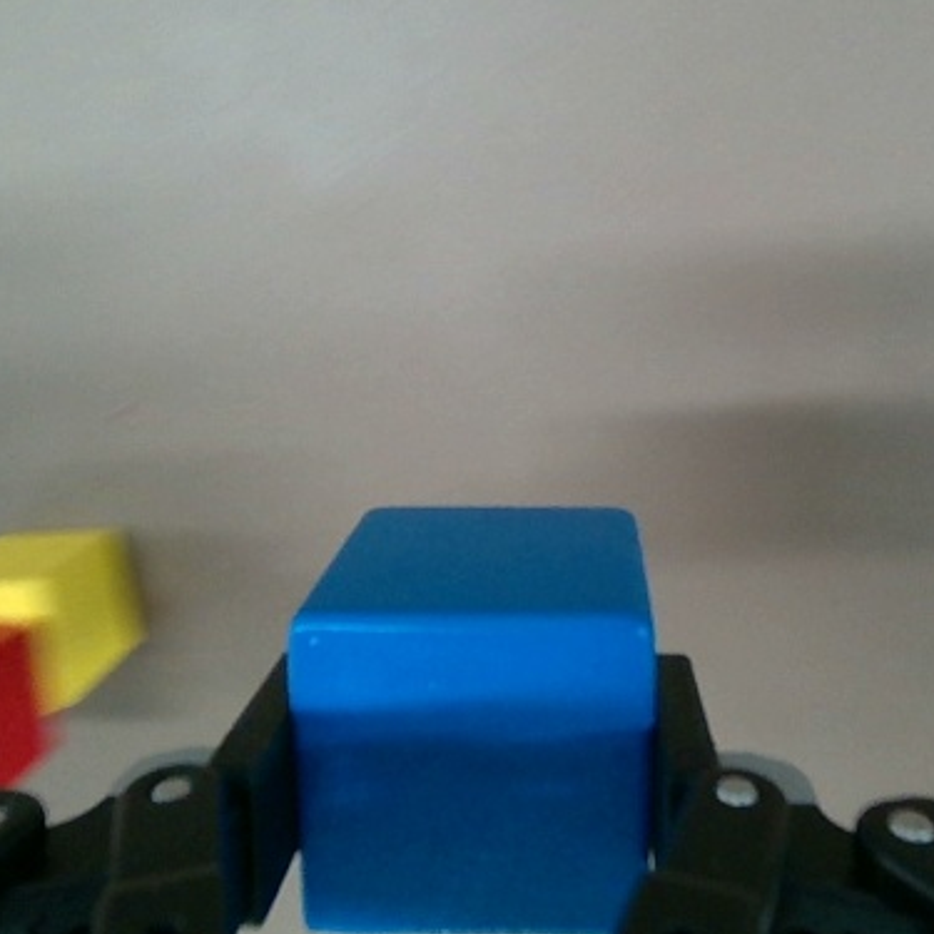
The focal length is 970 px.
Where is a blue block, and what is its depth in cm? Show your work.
Pixel: (474, 666)
Edges: (295, 722), (653, 722)
Size in the image = 653 - 295 = 358 px
Actual size ~ 4.9 cm
Depth = focal length * actual size / size in the image = 970 * 4.9 / 358 = 13.3 cm
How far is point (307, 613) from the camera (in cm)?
13.1
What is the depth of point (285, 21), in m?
0.32
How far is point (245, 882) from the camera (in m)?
0.12
